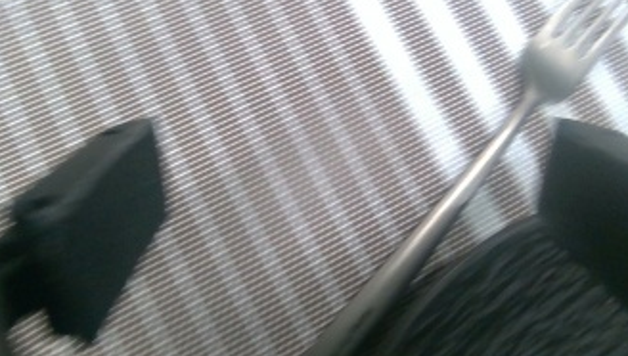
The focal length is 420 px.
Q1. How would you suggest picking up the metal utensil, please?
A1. Grip it gently by its handle.

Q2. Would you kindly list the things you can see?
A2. I can see a metal fork, a striped woven surface, a dark ridged object with a curved edge, and black gripper fingers.

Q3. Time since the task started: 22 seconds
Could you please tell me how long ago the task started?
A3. The task started 22 seconds ago.

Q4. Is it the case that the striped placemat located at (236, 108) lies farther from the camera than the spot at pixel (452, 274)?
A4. Yes.

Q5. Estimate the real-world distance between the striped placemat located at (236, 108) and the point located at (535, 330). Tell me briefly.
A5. Close to 11.2 cm.

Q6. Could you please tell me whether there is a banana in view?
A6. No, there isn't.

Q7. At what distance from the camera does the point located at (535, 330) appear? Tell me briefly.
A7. The camera is 11.6 cm from the point located at (535, 330).

